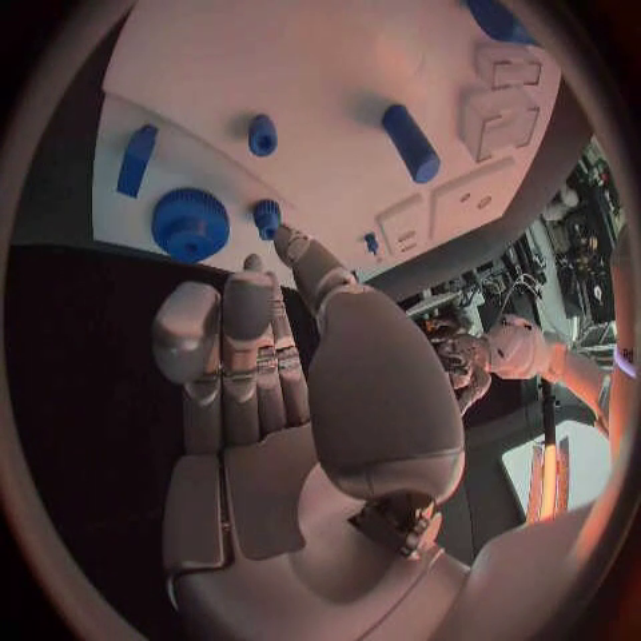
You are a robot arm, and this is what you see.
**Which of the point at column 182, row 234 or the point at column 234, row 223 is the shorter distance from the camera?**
point at column 182, row 234

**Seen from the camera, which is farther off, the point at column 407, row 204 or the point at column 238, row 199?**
point at column 407, row 204

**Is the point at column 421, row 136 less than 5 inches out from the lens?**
yes

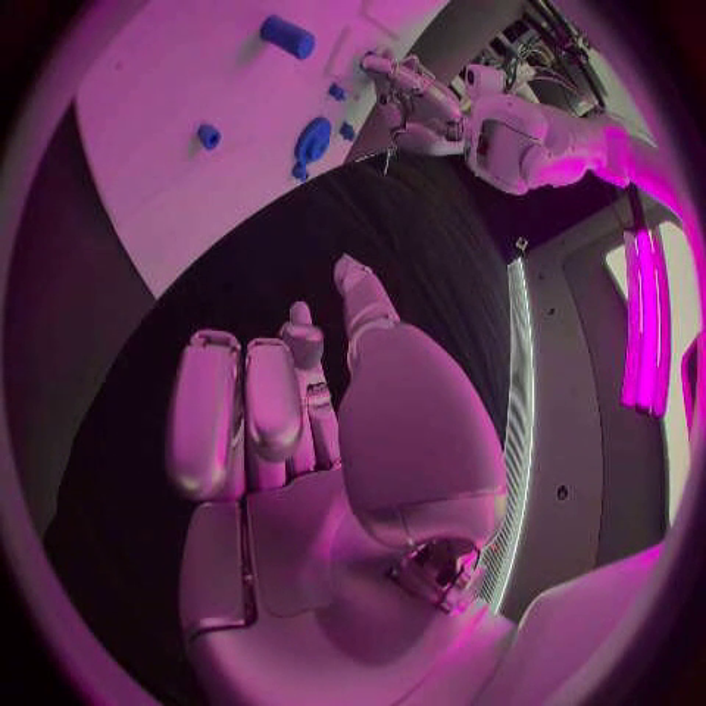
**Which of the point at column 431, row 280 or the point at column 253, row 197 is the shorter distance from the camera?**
point at column 253, row 197

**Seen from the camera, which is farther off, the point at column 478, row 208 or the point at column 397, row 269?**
point at column 478, row 208

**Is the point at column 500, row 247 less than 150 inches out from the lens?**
yes

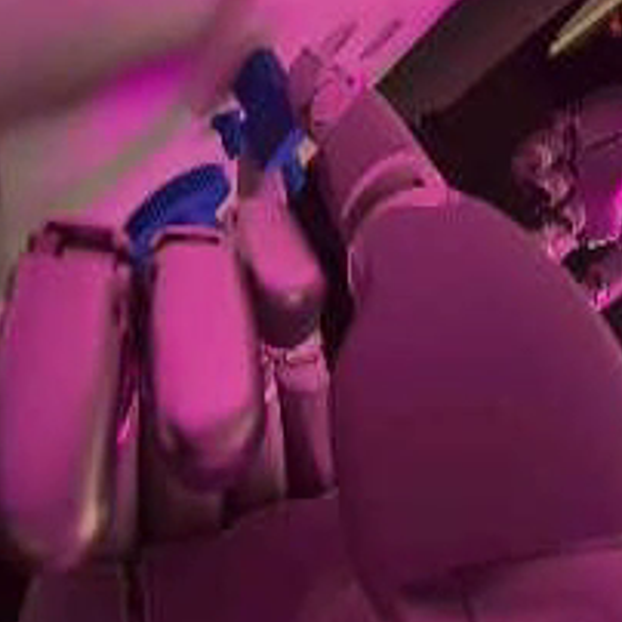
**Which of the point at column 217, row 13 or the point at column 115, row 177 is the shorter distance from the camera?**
point at column 217, row 13

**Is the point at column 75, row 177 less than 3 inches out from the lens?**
no

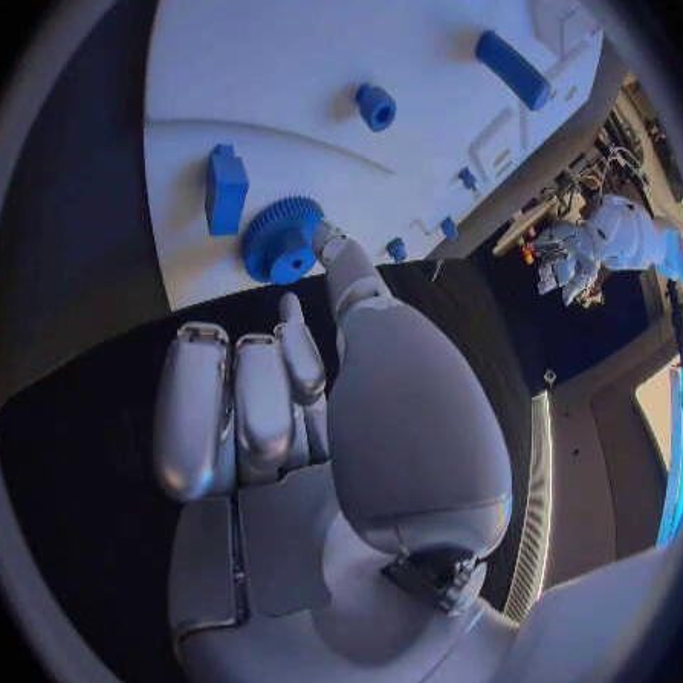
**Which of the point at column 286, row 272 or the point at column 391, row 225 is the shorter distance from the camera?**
point at column 286, row 272

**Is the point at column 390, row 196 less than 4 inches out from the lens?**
no

